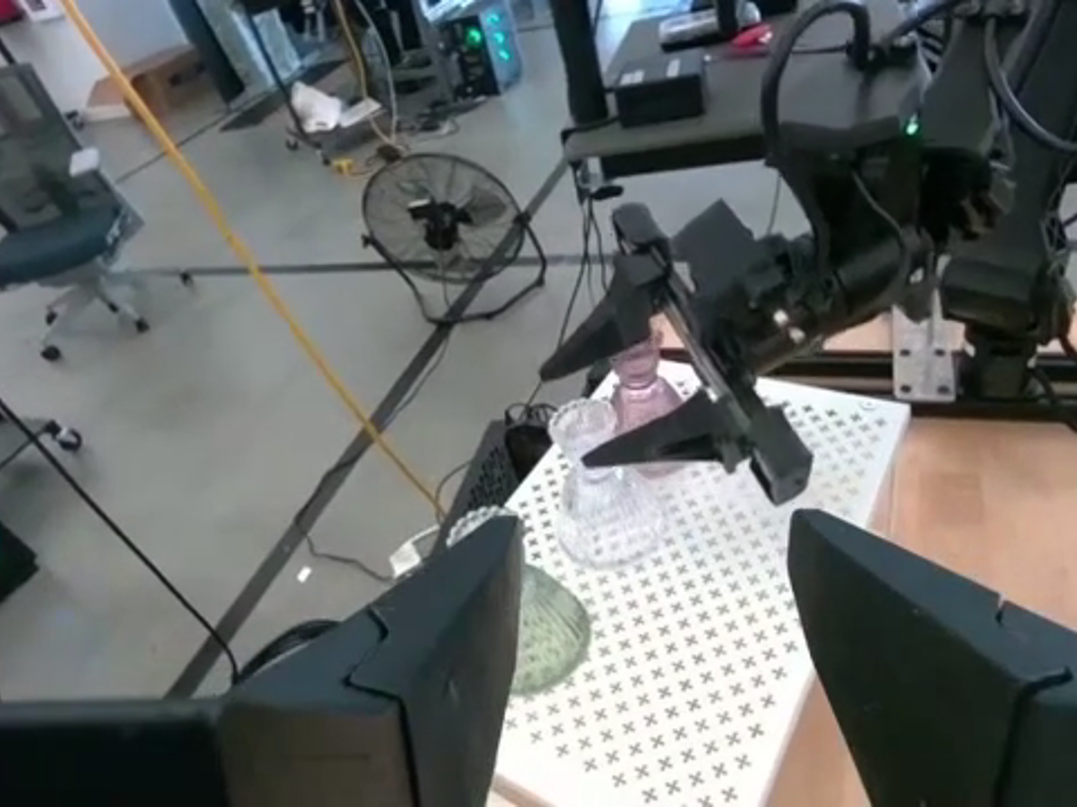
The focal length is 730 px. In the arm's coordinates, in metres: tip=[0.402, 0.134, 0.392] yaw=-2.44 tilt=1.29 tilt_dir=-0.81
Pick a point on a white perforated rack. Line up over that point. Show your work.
White perforated rack: at (658, 729)
Going straight down, the gripper lands: below the image
Gap right in the image ≈ -0.028 m
Gap up in the image ≈ 0.113 m
Image right, in the arm's axes = (cos(yaw), sin(yaw)) = (cos(-2.44), sin(-2.44)) = (-0.764, -0.645)
Image up, in the arm's axes = (-sin(yaw), cos(yaw)) = (0.645, -0.764)
Move = gap right × image right + gap up × image up = -0.028 × (-0.764, -0.645) + 0.113 × (0.645, -0.764) = (0.094, -0.068) m
New position = tip + move = (0.402, 0.134) + (0.094, -0.068) = (0.496, 0.066) m
Length of the move = √(0.094² + (-0.068)²) = 0.116 m
Already lined up (within 0.02 m)? 0.116 ≥ 0.02, so no
